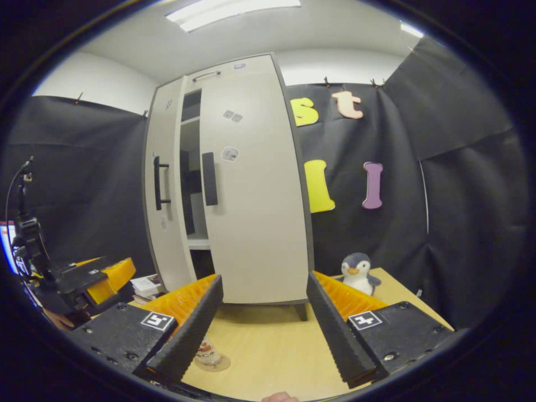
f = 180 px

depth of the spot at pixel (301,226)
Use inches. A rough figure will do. 17 in, roughly.
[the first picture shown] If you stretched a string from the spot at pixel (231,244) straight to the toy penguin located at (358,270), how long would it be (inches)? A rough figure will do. I'd say 21 in.
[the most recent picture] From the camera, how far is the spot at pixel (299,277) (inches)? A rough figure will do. About 17 in from the camera.
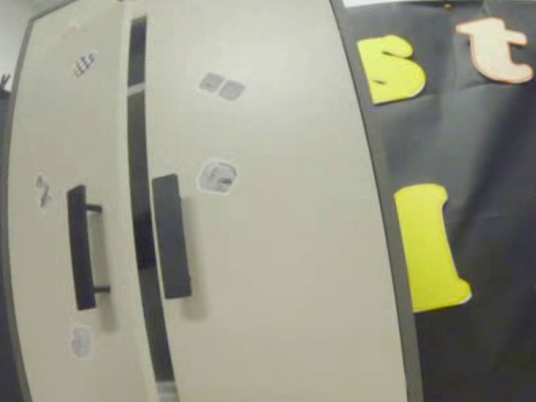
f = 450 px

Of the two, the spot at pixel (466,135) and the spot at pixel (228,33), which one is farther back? It's the spot at pixel (466,135).
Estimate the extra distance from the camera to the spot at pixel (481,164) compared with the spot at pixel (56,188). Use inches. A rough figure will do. The gap is 16 in.
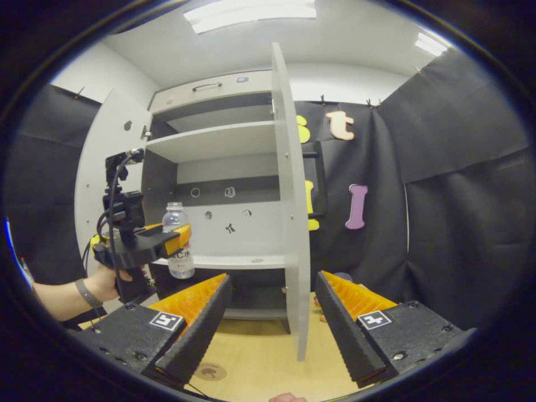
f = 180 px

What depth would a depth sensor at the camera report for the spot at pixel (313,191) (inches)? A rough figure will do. 39 in.
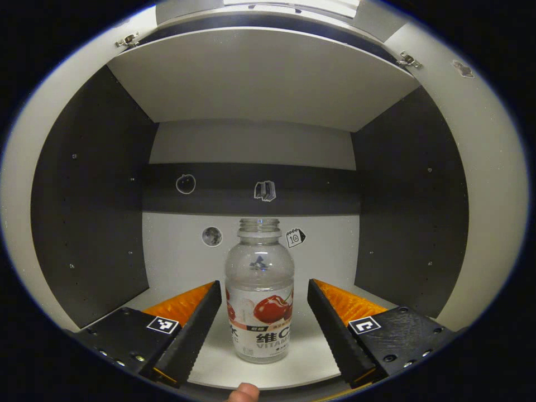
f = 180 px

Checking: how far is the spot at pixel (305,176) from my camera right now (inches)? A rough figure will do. Estimated at 13 in.
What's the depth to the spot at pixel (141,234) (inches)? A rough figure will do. Roughly 11 in.
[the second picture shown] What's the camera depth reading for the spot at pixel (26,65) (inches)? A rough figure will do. Its depth is about 24 in.
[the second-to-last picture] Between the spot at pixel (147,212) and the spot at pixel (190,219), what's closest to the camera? That's the spot at pixel (147,212).
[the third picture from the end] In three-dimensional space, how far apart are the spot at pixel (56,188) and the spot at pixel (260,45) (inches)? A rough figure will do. It comes to 13 in.
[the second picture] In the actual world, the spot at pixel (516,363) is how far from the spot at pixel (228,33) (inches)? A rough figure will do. Just about 39 in.
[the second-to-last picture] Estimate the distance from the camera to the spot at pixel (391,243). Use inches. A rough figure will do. It's 37 in away.
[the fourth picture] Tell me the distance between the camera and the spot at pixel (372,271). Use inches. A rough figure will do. 11 in.
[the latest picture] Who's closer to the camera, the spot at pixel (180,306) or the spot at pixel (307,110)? The spot at pixel (180,306), I think.
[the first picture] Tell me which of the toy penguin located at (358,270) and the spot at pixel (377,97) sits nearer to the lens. That would be the toy penguin located at (358,270).
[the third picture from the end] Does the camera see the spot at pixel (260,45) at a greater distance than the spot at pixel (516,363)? no
